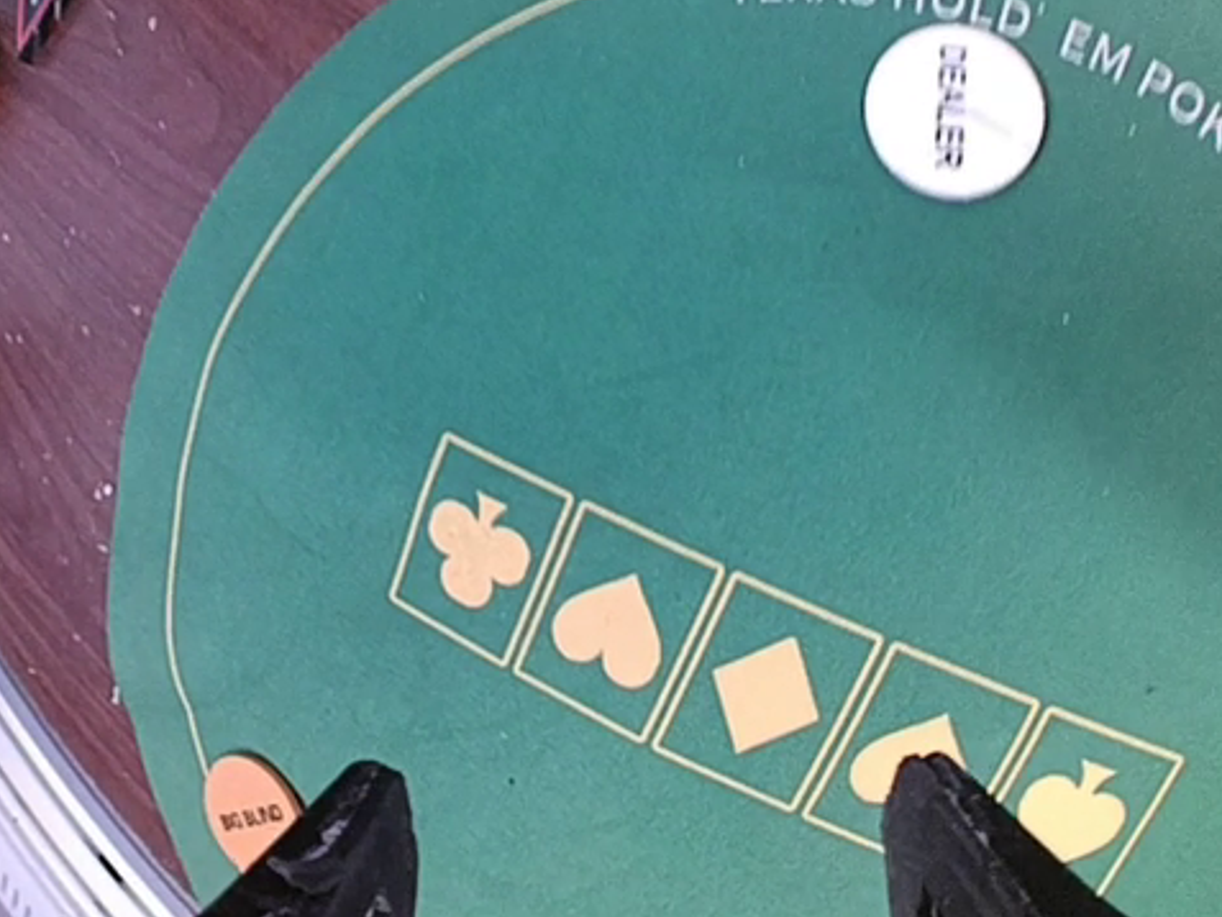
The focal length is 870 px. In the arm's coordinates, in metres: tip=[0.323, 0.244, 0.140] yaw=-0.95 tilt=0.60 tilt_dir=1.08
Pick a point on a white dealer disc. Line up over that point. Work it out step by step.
White dealer disc: pixel (956, 98)
Spot straight below the gripper: (793, 612)
Gap right in the picture ≈ 0.050 m
Gap up in the picture ≈ 0.128 m
Picture right, in the arm's axes = (cos(yaw), sin(yaw)) = (cos(-0.95), sin(-0.95)) = (0.582, -0.813)
Picture up, in the arm's axes = (-sin(yaw), cos(yaw)) = (0.813, 0.582)
Move = gap right · picture right + gap up · picture up = 0.050 · (0.582, -0.813) + 0.128 · (0.813, 0.582) = (0.133, 0.034) m
New position = tip + move = (0.323, 0.244) + (0.133, 0.034) = (0.456, 0.278) m
Distance to move = √(0.133² + 0.034²) = 0.137 m
Lined up to begin with (within 0.02 m)? 0.137 ≥ 0.02, so no
